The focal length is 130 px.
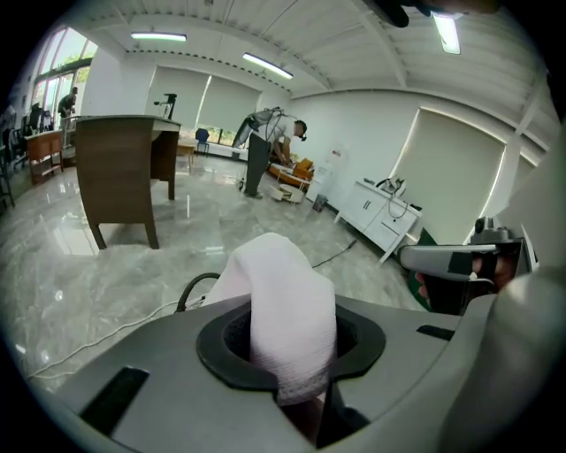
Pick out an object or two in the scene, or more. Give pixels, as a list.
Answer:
- pale cloth (285,296)

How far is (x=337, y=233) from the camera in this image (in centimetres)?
186.5

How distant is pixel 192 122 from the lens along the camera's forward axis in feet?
9.645

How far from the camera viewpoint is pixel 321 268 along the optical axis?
1096 mm

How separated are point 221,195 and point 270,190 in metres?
0.760

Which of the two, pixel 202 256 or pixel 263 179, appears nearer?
pixel 202 256

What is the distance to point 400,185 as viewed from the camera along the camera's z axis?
1446 millimetres

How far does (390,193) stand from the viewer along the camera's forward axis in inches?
57.61

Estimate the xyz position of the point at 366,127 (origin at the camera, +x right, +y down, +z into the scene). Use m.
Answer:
(1.538, -1.920, 2.041)

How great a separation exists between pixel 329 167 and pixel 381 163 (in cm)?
97.3

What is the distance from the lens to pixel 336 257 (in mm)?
1327

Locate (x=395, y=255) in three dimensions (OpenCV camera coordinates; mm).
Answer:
(1729, 464, 1782)

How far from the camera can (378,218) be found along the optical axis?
5.266 feet

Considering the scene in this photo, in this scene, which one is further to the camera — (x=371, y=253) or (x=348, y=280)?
(x=371, y=253)

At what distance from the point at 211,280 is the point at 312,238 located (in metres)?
1.095

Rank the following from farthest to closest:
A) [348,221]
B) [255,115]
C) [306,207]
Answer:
[306,207] → [348,221] → [255,115]

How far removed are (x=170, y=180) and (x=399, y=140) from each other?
3.267 meters

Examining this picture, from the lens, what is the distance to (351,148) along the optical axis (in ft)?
7.741
